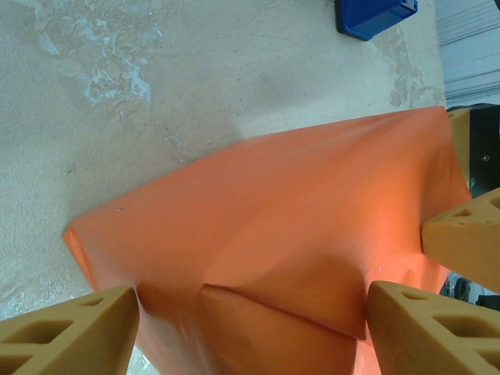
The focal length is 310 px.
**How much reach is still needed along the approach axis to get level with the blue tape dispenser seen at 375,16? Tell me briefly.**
Approx. 11.6 inches.

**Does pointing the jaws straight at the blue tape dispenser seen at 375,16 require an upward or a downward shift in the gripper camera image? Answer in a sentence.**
Head up to aim at the blue tape dispenser seen at 375,16.

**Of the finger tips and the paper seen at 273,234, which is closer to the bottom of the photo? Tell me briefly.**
The finger tips are closer to the bottom edge than the paper seen at 273,234.

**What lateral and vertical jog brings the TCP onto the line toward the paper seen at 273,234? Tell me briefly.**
Approximately 0.2 inches to the right and 1.0 inches up.

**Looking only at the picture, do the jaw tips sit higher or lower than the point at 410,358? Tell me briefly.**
In the picture, the jaw tips appear higher than the point at 410,358.

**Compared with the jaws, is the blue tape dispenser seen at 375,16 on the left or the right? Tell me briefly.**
Hmm, right.

